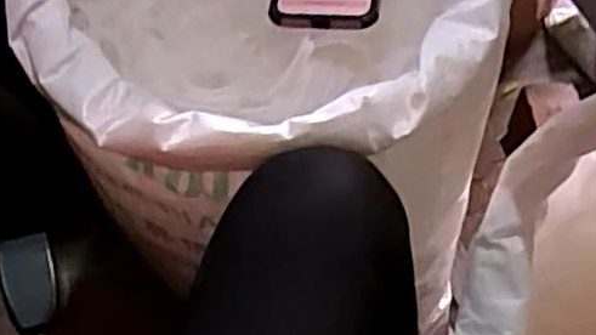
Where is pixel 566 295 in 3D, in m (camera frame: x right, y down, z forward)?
(0.264, 0.126, 0.780)

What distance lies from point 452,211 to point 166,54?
278 millimetres

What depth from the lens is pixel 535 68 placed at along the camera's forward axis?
1.327 m

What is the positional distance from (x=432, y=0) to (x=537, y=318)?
0.356m

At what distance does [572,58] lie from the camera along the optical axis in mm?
1276

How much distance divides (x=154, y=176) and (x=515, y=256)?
0.314 m

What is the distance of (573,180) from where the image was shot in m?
0.783

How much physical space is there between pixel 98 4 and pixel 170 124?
0.163 meters

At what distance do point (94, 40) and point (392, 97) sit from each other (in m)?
0.244

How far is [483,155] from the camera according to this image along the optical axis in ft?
3.911

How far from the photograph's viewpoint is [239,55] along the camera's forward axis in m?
0.638

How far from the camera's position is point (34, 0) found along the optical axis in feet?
2.097

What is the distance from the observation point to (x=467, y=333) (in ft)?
2.290

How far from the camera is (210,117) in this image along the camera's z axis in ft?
1.867

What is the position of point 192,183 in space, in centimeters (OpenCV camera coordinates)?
(-7.6, 1.2, 58.8)

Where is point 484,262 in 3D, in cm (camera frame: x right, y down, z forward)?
(16.4, 8.4, 70.0)

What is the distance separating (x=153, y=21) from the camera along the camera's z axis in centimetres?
65.4

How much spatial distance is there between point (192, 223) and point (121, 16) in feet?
0.576
